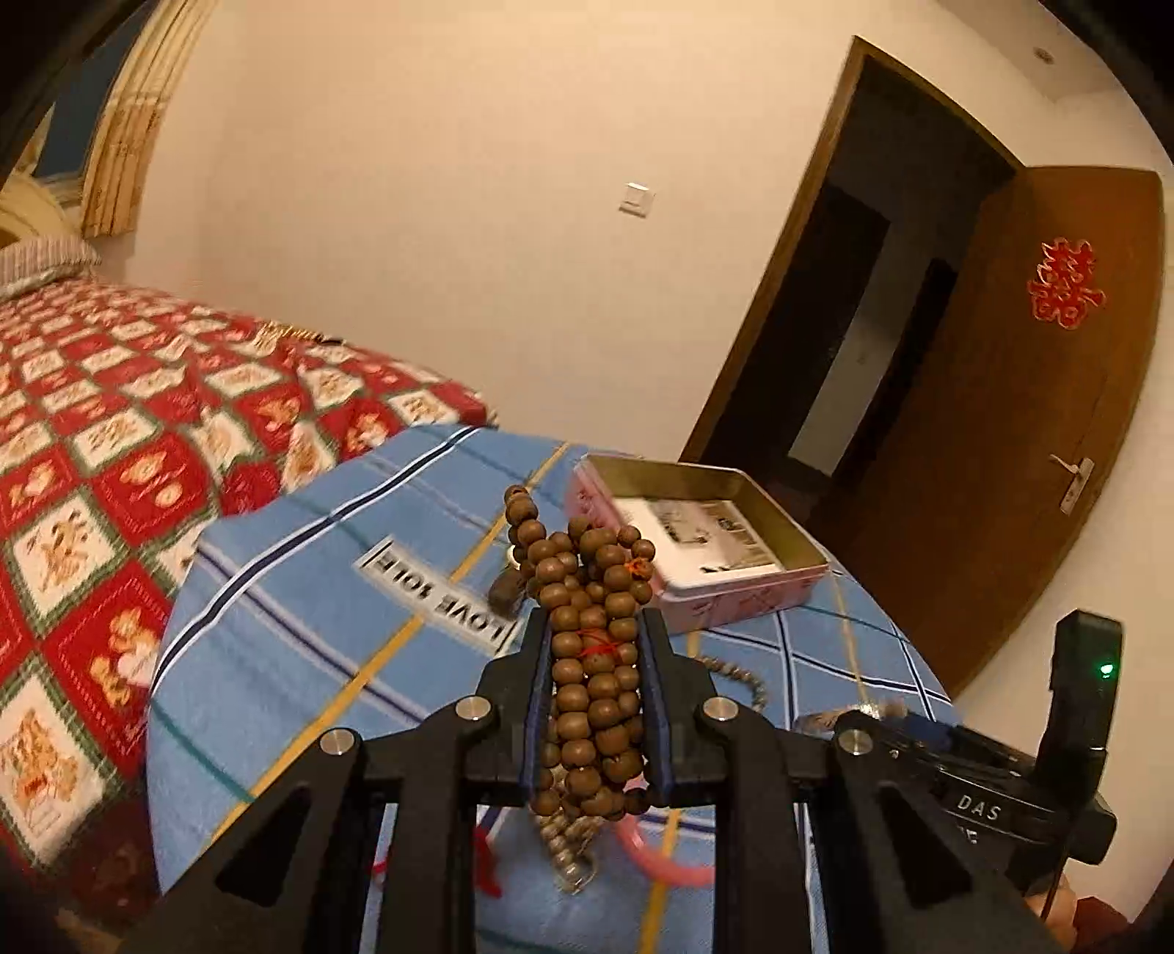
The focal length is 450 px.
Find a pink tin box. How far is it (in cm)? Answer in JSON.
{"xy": [780, 558], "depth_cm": 42.5}
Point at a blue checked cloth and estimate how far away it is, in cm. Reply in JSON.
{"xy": [275, 621], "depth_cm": 17.2}
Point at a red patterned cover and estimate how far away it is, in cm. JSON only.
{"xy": [230, 409], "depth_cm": 30.6}
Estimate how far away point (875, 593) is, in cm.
137.2
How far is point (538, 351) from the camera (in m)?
1.40
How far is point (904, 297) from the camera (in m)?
2.43
